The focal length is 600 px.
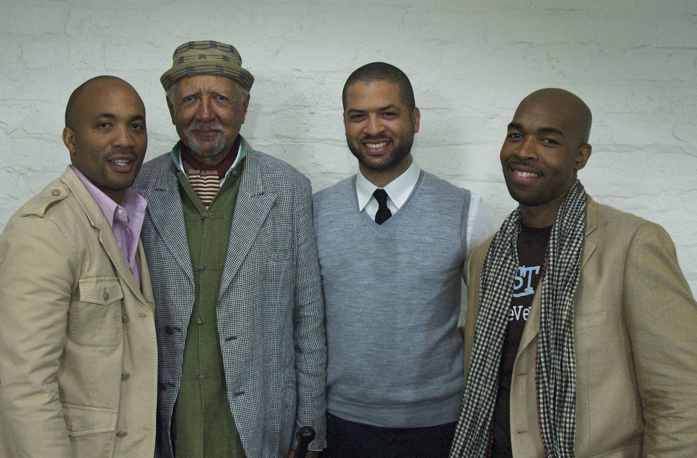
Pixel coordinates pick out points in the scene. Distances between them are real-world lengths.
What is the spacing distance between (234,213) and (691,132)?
1568 mm

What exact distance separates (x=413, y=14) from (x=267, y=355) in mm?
1249

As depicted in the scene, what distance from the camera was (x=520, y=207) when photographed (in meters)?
1.61

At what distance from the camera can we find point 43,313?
4.15 ft

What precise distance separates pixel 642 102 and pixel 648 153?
0.18 meters

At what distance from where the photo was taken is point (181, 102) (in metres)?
1.73

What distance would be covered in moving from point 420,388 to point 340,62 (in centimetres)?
113

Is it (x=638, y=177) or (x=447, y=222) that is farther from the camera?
(x=638, y=177)

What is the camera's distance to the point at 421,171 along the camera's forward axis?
1856mm

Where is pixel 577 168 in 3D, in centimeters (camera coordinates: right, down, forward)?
(58, -15, 151)

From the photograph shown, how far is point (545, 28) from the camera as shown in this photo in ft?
6.77

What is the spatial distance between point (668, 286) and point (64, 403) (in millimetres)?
1352

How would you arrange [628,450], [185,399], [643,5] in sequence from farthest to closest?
[643,5], [185,399], [628,450]

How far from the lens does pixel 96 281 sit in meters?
1.38

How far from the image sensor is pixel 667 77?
205 cm

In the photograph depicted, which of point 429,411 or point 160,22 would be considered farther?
point 160,22

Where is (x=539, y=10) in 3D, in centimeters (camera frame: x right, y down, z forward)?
(66, -75, 206)

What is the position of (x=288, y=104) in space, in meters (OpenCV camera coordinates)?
(-0.21, -0.44, 2.12)

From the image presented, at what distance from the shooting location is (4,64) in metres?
2.15

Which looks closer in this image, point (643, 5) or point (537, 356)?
point (537, 356)

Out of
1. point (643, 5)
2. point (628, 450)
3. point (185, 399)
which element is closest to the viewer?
point (628, 450)

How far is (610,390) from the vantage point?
1344 millimetres

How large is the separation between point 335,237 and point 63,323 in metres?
0.78
